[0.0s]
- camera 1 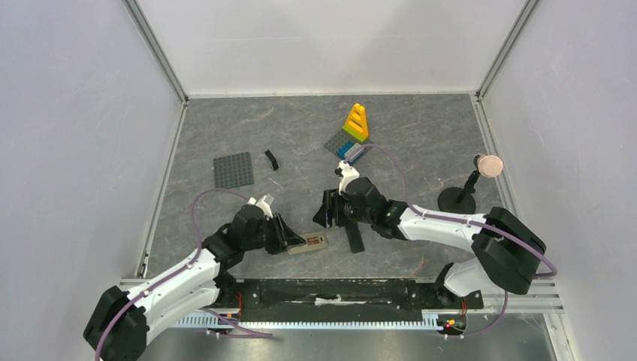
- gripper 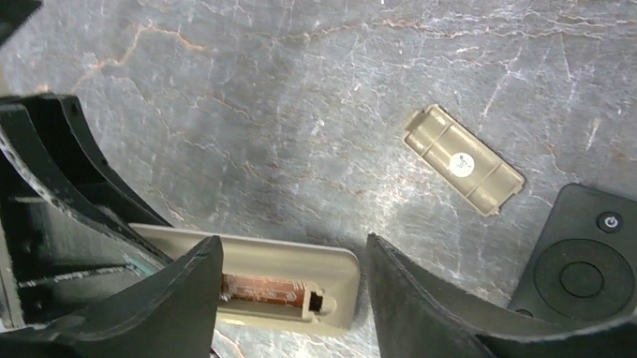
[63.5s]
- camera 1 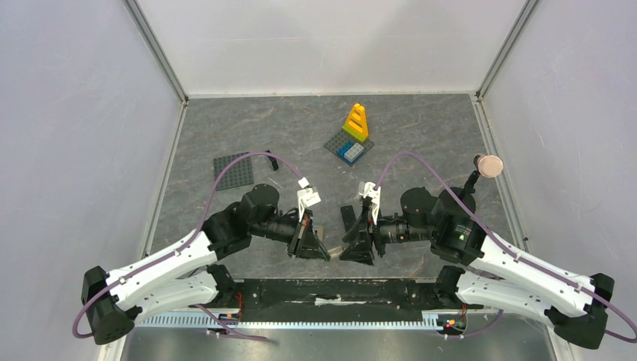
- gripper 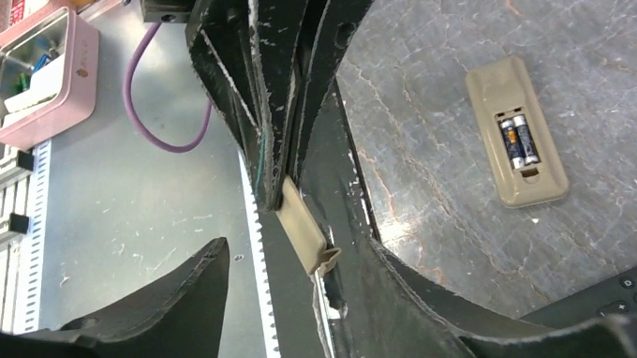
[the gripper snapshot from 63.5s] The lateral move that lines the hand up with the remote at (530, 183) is 18.3 cm to the right.
